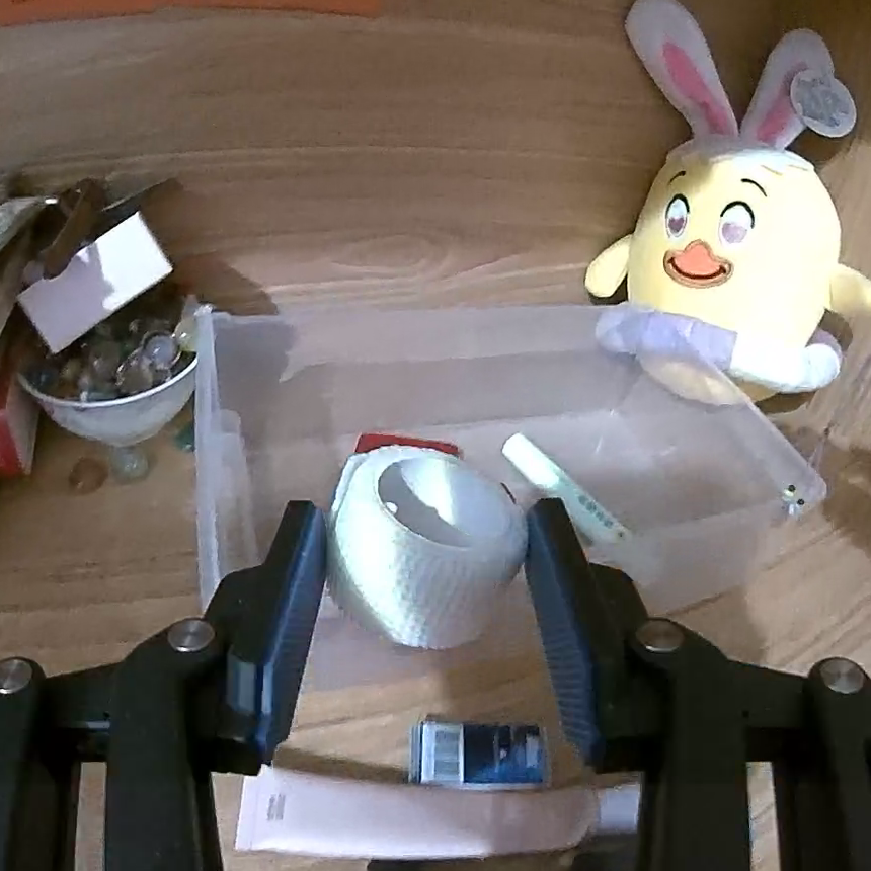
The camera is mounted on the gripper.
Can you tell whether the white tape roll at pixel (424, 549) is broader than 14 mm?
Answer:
Yep.
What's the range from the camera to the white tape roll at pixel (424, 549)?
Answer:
The camera is 10.3 cm from the white tape roll at pixel (424, 549).
